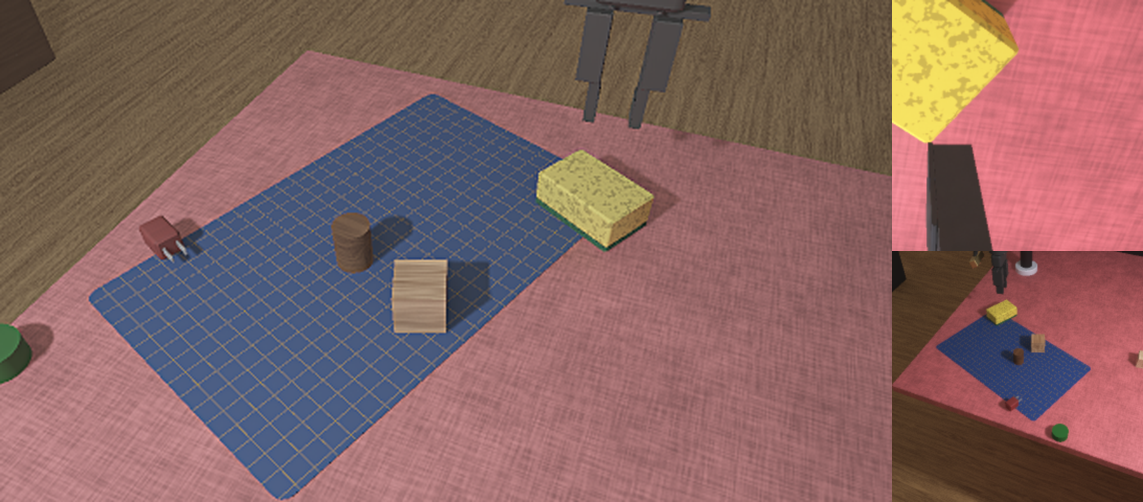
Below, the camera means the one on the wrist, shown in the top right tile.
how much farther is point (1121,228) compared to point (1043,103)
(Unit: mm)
61 mm.
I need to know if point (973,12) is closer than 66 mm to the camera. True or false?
False.
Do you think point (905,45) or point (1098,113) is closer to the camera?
Point (905,45).
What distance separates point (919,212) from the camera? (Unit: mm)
265 mm.
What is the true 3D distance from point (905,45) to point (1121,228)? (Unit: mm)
190 mm.
